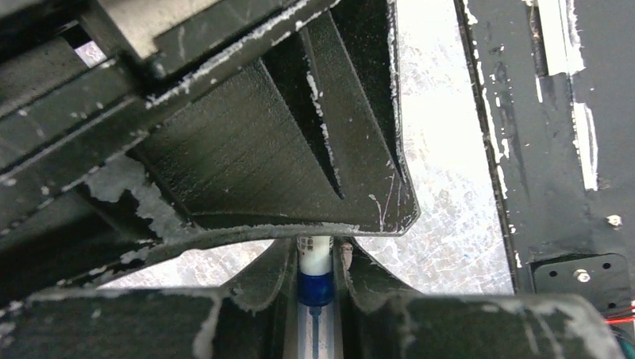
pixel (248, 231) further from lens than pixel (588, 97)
No.

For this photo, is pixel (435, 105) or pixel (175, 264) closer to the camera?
pixel (435, 105)

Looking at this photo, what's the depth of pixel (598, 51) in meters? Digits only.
0.243

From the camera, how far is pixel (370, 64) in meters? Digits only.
0.081

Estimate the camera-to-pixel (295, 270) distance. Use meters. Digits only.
0.094

